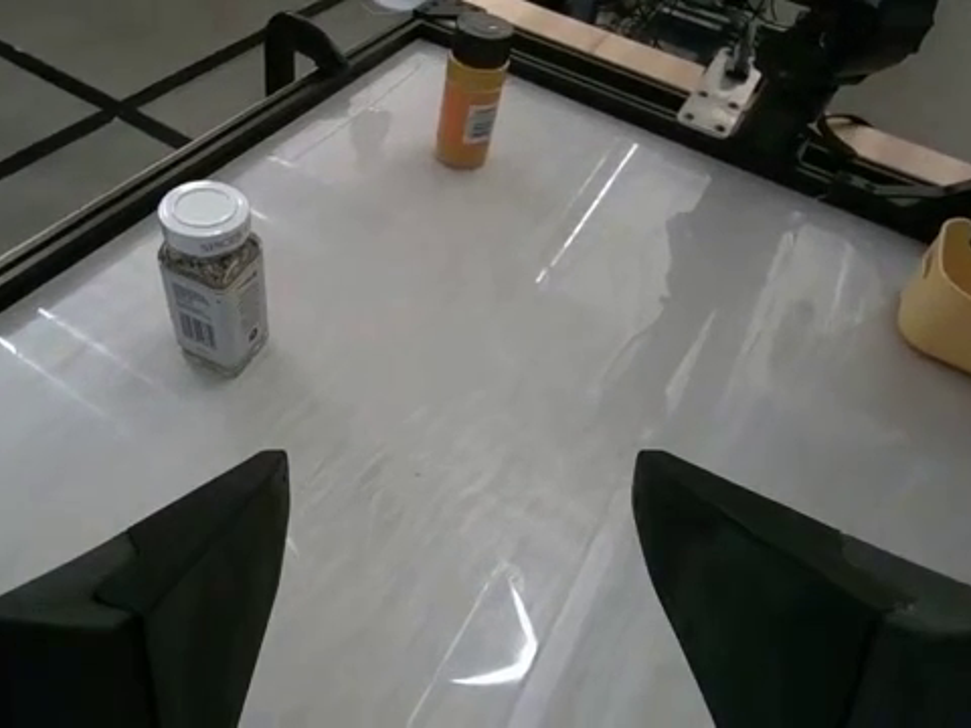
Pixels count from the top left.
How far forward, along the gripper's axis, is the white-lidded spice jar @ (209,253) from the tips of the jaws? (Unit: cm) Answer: 22.6 cm.
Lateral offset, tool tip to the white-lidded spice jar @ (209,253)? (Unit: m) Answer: Left by 0.109 m.
